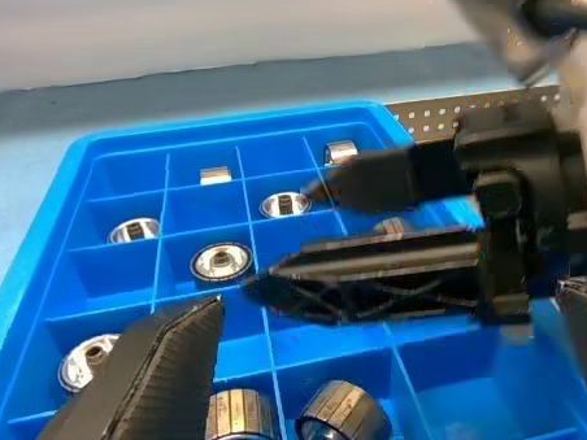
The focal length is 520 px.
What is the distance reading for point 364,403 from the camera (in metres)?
0.212

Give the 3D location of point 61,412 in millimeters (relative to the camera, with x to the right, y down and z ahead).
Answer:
(-30, 25, 69)

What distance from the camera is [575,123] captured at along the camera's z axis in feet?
0.451

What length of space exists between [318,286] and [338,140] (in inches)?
10.11

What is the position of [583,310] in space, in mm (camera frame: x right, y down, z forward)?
(53, 17, 89)

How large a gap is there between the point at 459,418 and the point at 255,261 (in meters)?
0.138

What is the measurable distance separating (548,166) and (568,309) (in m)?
0.056

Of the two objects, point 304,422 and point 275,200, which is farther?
point 275,200

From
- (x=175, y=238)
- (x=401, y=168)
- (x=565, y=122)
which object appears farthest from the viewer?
(x=175, y=238)

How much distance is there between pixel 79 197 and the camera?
1.132 ft

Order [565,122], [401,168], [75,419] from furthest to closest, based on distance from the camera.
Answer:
[401,168] > [565,122] > [75,419]

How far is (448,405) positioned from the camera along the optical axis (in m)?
0.234

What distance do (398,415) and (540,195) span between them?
13.6 centimetres

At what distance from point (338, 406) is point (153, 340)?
0.486 feet

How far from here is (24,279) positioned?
253 mm

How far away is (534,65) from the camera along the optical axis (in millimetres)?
134

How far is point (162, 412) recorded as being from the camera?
0.075 m

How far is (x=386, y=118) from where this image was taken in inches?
14.75

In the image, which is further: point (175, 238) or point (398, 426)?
point (175, 238)

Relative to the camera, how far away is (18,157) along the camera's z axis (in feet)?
1.711

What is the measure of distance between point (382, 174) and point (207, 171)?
0.699 ft

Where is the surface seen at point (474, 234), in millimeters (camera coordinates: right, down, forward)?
(53, 4, 147)
